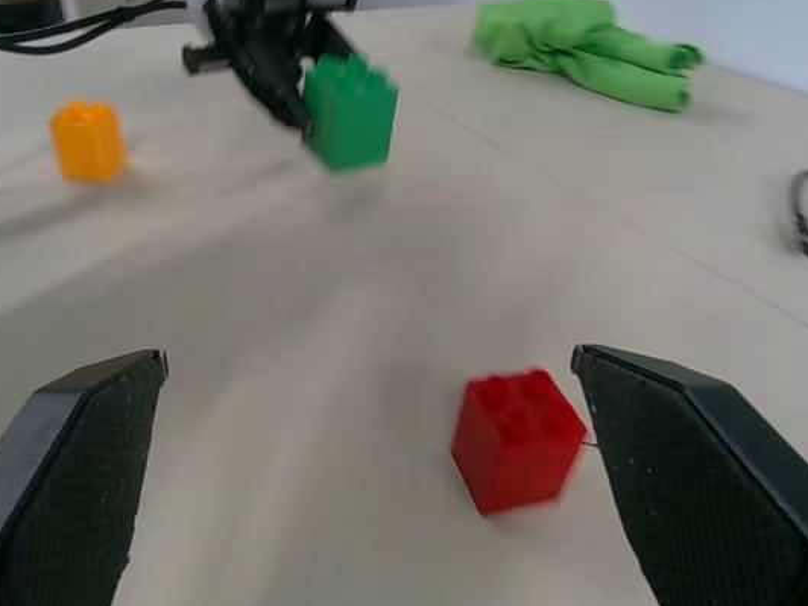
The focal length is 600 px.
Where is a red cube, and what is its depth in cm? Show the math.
Pixel: (521, 433)
Endpoints: (503, 376), (534, 503)
Size in the image = √((534 − 503)² + (503 − 376)²) = 131 px
True size ≈ 4.6 cm
Distance = focal length × true size / size in the image = 600 × 4.6 / 131 = 21.1 cm
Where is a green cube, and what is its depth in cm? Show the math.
Pixel: (351, 101)
Endpoints: (350, 58), (350, 167)
Size in the image = 167 − 58 = 109 px
True size ≈ 5.7 cm
Distance = focal length × true size / size in the image = 600 × 5.7 / 109 = 31.4 cm
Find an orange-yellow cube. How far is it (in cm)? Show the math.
Pixel: (91, 154)
Endpoints: (76, 100), (99, 180)
Size in the image = √((99 − 76)² + (180 − 100)²) = 83 px
True size ≈ 5.1 cm
Distance = focal length × true size / size in the image = 600 × 5.1 / 83 = 36.9 cm
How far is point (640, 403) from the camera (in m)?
0.083
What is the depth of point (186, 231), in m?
0.348
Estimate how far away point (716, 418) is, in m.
0.070
